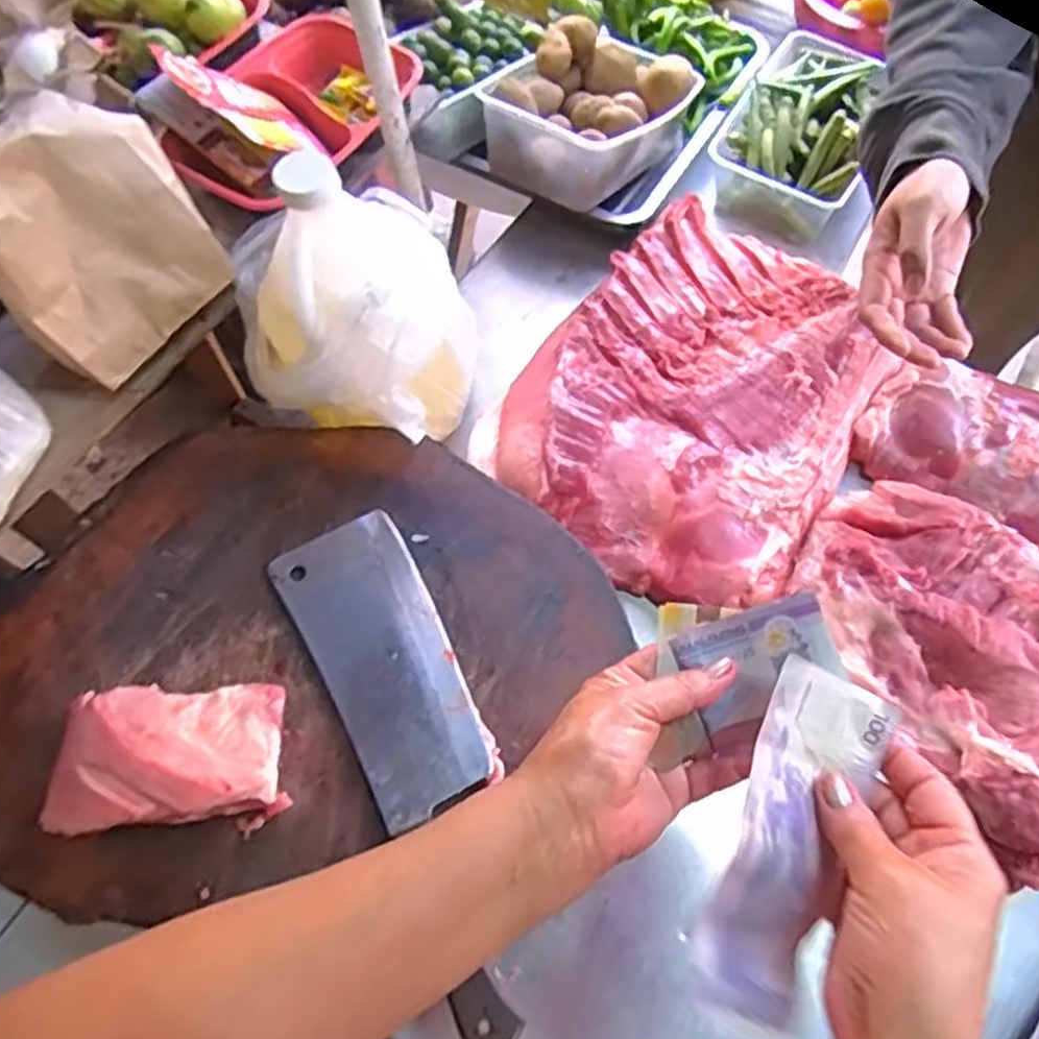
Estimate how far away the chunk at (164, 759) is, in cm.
48.9
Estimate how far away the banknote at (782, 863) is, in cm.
34.7
